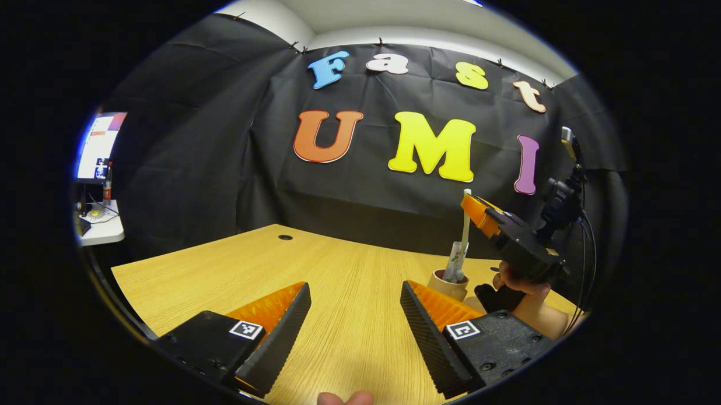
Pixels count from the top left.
I'd like to know which is nearer the camera: the beige cup at column 448, row 284 or the wooden desk at column 315, row 274. Answer: The beige cup is closer to the camera.
What's the depth to the toothpaste tube at column 457, row 261? I need it in centimeters. Round it. Answer: 28 cm.
What is the depth value of the surface at column 366, row 145? I need it in centimeters. Round it. Answer: 73 cm.
Need depth of the surface at column 245, row 127 from the camera. I need it in centimeters. Round it. Answer: It's roughly 68 cm from the lens.
What's the depth to the surface at column 316, row 101? I need it in centimeters. Round it. Answer: I'd estimate 77 cm.
Now find how far the beige cup at column 448, row 284 is from the wooden desk at column 315, row 274. I need it in centimeters. Round it. Answer: The distance is about 29 cm.
Going by depth from the camera, is the surface at column 392, row 254 the nearer one relative to the surface at column 296, row 157? Answer yes or no. Answer: Yes
